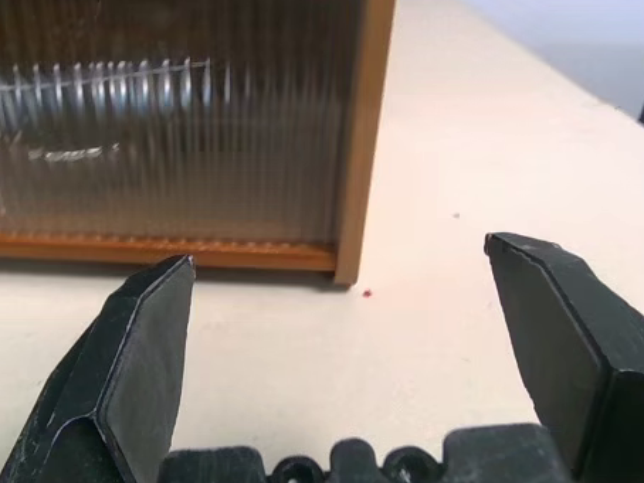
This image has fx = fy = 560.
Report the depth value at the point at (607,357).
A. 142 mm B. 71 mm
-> B.
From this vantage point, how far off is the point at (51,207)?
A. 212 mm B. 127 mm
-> A.
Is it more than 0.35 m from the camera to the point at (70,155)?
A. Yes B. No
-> B.
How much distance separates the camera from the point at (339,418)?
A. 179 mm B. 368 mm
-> A.
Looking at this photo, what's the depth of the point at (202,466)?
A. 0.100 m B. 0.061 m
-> B.
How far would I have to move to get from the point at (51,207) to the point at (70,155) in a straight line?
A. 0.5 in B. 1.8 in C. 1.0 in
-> C.
